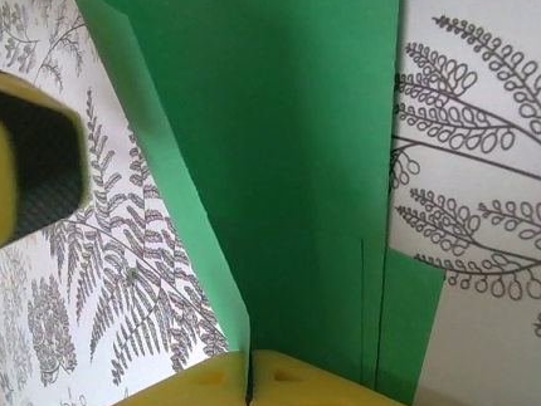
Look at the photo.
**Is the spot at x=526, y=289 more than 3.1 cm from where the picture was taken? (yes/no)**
Yes.

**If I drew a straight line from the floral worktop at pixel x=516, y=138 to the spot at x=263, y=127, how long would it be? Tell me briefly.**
About 4.6 cm.

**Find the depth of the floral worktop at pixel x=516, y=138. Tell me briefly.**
About 6.5 cm from the camera.

